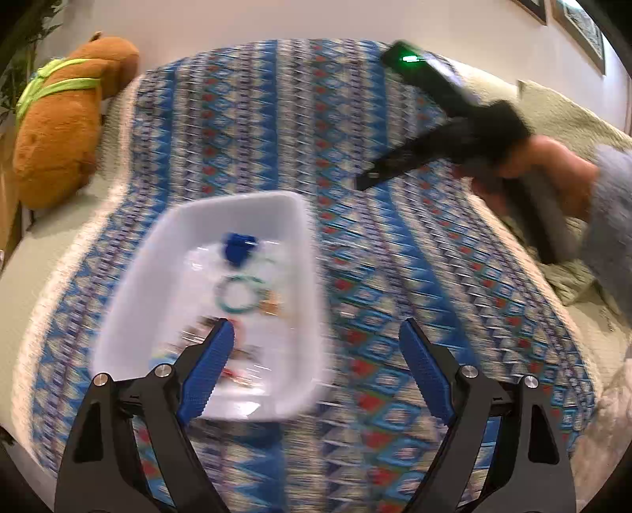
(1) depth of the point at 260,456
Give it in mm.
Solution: Around 150 mm.
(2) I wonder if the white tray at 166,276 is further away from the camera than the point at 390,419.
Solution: yes
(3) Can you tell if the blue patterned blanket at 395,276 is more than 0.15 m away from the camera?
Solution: yes
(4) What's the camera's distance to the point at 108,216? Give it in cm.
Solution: 31.4 cm.
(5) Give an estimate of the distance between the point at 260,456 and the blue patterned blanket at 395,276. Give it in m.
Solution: Just about 0.259 m.
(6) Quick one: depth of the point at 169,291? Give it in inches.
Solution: That's 10.9 in.
